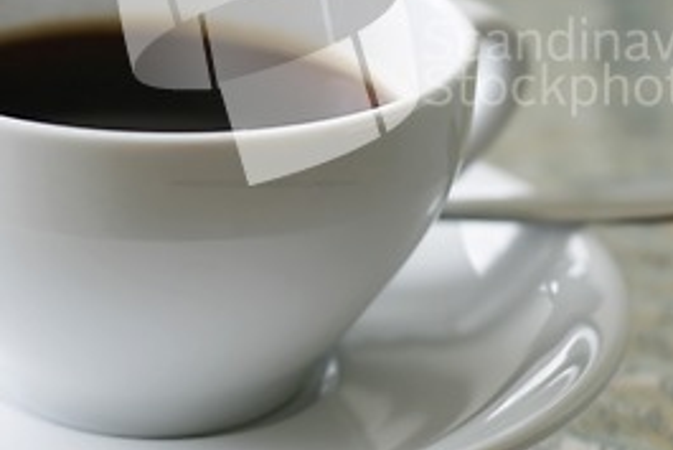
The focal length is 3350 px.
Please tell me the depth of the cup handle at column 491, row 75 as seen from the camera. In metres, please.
0.605 metres
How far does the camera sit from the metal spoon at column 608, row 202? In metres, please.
0.594 metres
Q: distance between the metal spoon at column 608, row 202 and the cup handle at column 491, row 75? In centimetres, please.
3.2 centimetres
